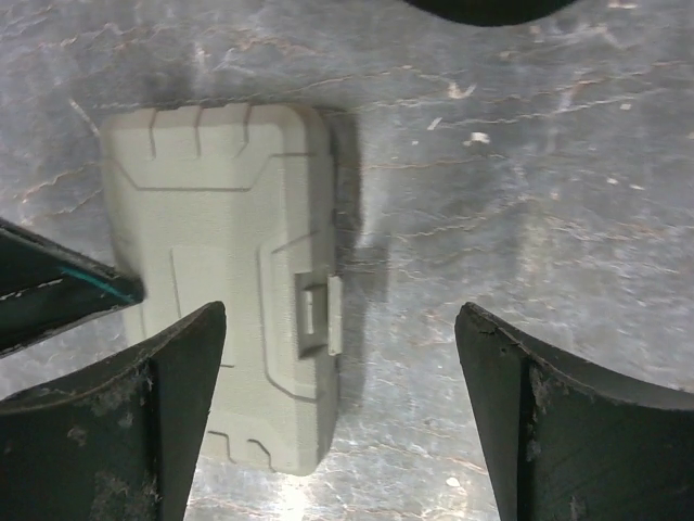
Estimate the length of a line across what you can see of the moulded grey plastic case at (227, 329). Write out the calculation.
Physical size ≈ 18.9 cm
Endpoints: (214, 109), (236, 461)
Size in pixels = √((236 - 214)² + (461 - 109)²) = 353 px
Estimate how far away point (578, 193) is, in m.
0.202
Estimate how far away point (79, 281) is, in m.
0.209
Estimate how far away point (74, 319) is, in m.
0.209
